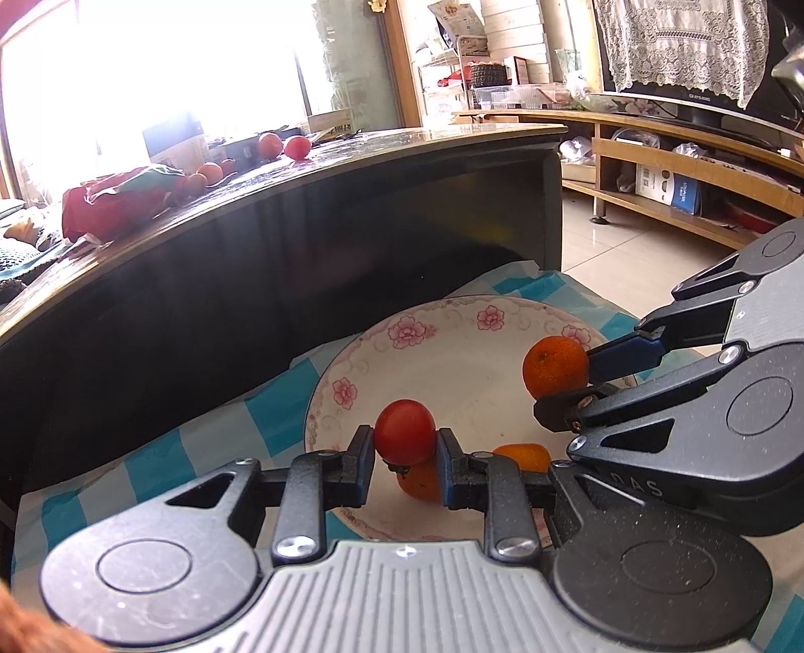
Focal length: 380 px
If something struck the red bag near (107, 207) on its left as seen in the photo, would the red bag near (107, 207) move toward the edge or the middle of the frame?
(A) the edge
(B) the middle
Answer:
(B)
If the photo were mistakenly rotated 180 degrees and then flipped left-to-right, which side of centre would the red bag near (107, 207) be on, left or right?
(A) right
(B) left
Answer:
(B)
